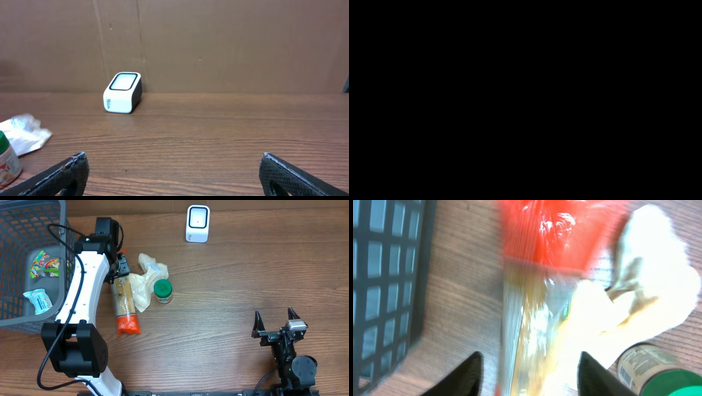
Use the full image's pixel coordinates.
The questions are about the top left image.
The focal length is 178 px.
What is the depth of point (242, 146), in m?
0.37
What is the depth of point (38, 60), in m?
0.65
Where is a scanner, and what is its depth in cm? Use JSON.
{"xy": [123, 92], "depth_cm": 50.0}
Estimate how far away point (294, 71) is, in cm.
56.9
